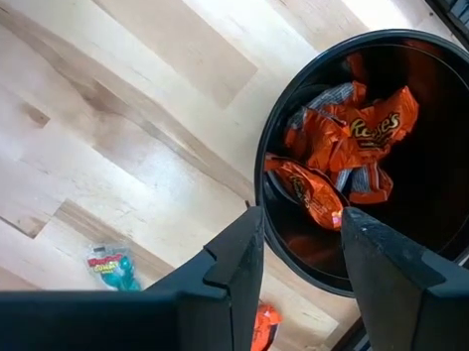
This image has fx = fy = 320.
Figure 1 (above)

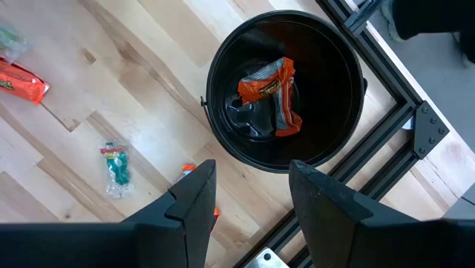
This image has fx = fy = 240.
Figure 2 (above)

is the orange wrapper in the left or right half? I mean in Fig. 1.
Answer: right
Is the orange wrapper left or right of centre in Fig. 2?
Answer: left
